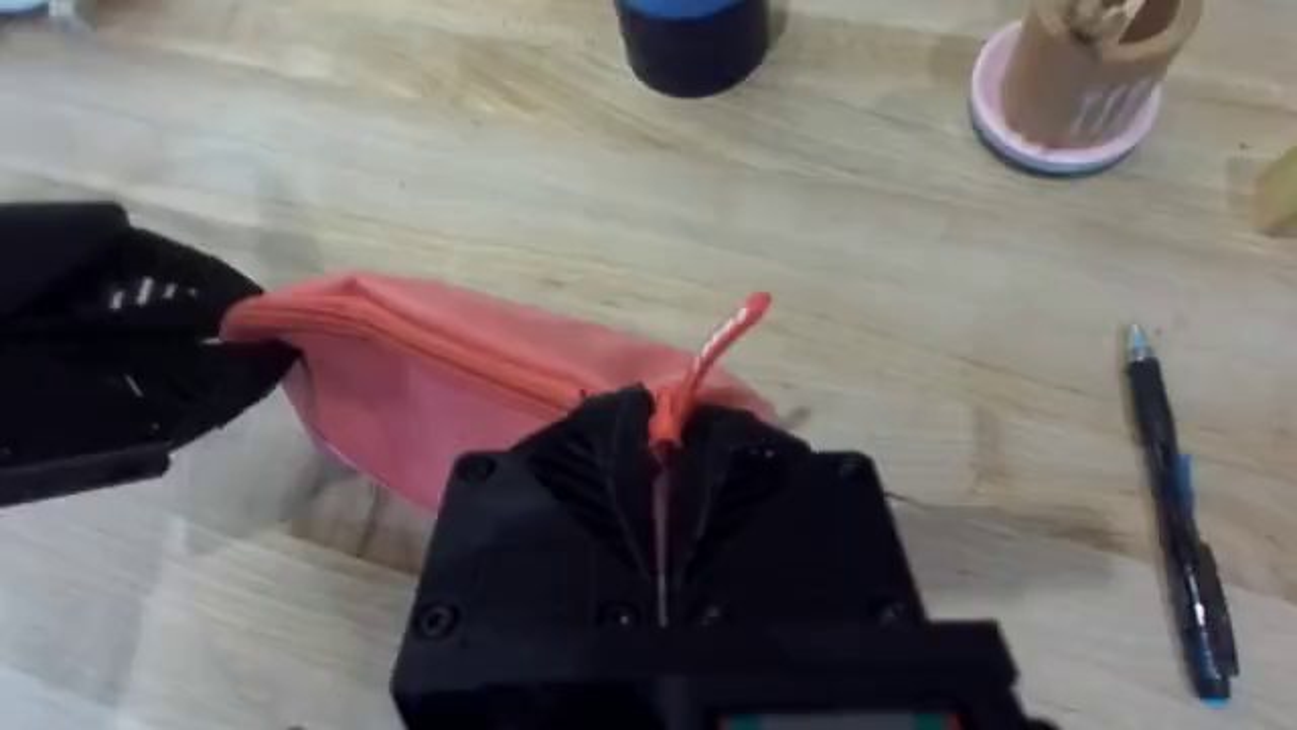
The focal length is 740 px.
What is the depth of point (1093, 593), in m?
0.29
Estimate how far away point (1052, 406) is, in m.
0.31
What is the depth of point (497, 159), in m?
0.38
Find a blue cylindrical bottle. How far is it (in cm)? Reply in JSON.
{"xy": [696, 39], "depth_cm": 33.7}
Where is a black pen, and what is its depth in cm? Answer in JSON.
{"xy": [1204, 629], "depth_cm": 27.4}
